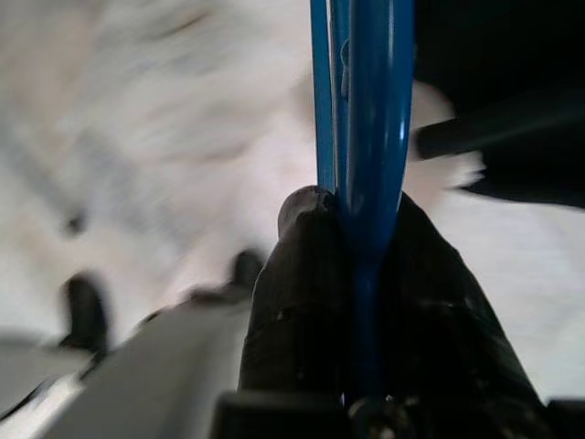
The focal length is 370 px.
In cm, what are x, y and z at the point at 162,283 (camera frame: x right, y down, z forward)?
(-21.9, 11.6, 61.3)

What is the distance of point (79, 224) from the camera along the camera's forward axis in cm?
60.7

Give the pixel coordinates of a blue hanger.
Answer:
(371, 138)

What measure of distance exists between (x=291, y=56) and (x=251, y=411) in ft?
2.084

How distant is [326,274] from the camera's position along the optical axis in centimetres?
6.1

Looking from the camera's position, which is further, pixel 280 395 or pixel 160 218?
pixel 160 218

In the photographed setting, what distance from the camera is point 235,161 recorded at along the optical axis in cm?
61.8

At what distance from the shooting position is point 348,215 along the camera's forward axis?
0.066 metres

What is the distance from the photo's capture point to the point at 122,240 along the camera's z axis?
61.1 cm

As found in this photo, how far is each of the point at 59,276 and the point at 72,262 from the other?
3.2 cm

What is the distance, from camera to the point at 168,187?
614 mm

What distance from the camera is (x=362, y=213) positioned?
6.3 cm

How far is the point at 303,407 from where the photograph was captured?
6.2 cm

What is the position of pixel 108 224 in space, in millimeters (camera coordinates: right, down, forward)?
(-308, 17, 610)

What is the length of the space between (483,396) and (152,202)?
0.612 meters

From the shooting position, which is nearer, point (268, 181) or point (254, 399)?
point (254, 399)

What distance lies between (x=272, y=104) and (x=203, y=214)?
8.61 inches

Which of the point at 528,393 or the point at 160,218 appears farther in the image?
the point at 160,218
